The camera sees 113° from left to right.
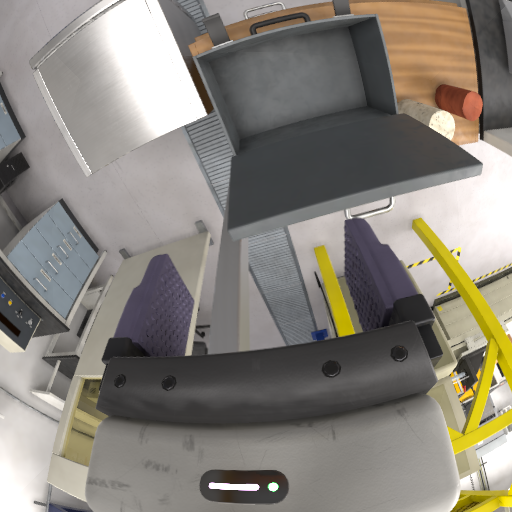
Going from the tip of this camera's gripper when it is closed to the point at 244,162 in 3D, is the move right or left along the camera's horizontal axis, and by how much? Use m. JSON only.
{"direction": "left", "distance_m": 0.026}

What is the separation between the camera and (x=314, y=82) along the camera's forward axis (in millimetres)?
636

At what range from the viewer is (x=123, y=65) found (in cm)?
60.4

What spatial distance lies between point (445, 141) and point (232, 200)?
418 millimetres

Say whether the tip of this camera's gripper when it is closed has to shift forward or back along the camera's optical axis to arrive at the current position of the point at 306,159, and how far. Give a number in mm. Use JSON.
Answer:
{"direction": "forward", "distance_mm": 318}

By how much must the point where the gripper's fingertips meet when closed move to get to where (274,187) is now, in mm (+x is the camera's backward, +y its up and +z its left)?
(-283, 117, -28)

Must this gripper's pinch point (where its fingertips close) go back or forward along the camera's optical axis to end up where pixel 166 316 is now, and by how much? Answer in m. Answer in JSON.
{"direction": "back", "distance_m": 0.020}

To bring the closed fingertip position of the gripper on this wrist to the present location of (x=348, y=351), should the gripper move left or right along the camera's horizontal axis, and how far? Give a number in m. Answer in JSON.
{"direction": "right", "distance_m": 0.021}

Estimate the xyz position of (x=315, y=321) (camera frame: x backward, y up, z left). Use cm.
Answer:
(-287.7, -75.4, -68.5)

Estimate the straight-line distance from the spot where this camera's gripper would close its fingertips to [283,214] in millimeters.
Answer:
240

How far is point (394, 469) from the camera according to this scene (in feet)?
0.112

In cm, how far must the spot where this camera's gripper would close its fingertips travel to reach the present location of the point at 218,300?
47.3

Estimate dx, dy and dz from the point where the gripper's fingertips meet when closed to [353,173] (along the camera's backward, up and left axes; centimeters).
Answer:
(-24.3, 13.4, -15.0)

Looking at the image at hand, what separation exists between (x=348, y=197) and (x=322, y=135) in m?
0.242

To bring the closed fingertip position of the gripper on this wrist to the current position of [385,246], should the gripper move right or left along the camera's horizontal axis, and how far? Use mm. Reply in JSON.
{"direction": "right", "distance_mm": 49}

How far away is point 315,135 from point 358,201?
25.1 centimetres

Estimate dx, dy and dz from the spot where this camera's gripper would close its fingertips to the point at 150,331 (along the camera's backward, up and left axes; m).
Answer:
(0.037, -0.025, 0.044)

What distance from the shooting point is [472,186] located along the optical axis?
177.0 centimetres

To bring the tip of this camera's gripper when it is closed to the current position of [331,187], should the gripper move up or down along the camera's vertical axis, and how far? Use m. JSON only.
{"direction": "up", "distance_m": 0.106}

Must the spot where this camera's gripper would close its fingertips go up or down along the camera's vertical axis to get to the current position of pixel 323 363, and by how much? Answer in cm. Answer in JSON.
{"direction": "down", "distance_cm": 2.2}
